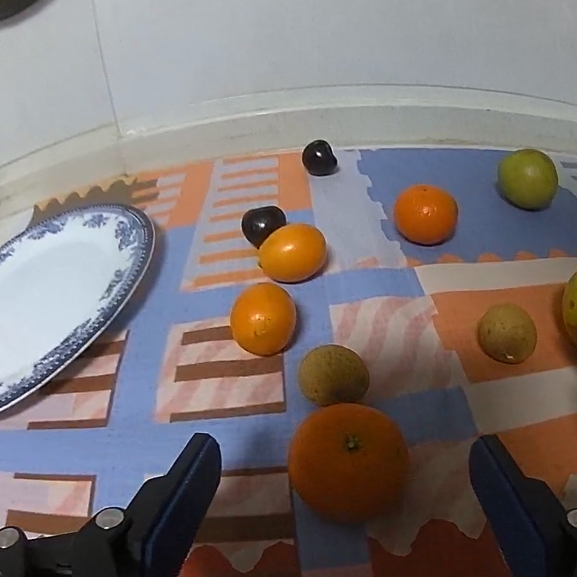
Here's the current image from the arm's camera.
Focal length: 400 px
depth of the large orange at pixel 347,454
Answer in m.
About 0.115 metres from the camera.
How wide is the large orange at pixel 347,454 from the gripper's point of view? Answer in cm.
Best guess: 3.8 centimetres.
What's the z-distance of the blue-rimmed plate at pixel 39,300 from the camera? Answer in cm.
Around 21.5 centimetres.
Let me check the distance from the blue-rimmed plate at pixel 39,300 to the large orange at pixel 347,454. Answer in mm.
About 243 millimetres apart.
